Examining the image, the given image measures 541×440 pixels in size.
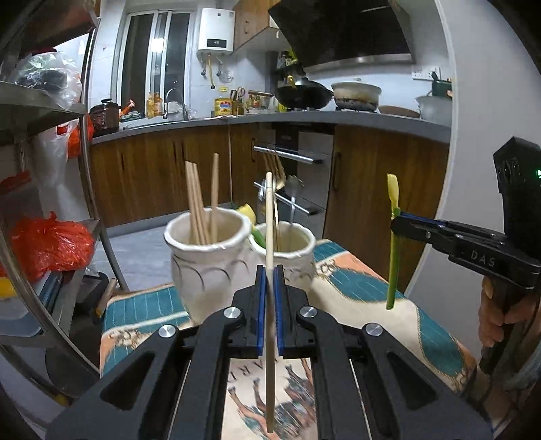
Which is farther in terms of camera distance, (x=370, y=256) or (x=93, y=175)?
(x=93, y=175)

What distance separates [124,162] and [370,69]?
1723 mm

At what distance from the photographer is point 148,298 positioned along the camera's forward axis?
0.250m

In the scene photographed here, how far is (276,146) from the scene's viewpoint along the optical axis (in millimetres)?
984

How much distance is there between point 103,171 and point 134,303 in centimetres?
138.4

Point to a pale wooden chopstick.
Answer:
(269, 244)

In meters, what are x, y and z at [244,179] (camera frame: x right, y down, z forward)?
(-0.158, -0.291, 1.409)

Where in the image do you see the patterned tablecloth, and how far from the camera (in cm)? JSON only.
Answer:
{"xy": [355, 298], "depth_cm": 27.2}

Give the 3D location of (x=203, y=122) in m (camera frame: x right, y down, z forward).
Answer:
(-0.469, -0.728, 1.341)

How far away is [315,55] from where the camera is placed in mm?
1077

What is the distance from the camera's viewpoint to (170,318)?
0.749ft

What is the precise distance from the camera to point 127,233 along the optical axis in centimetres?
136.4

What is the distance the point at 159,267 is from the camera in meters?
1.079

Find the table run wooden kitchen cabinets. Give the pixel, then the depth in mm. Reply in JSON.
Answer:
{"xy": [152, 176], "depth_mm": 1320}

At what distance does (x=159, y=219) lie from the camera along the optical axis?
1.473 m

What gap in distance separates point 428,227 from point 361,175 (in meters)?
0.510

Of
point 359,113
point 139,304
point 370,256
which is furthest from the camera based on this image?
point 370,256

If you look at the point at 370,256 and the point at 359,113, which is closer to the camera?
the point at 359,113

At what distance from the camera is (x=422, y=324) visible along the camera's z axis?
0.206m

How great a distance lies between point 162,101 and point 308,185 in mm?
1730
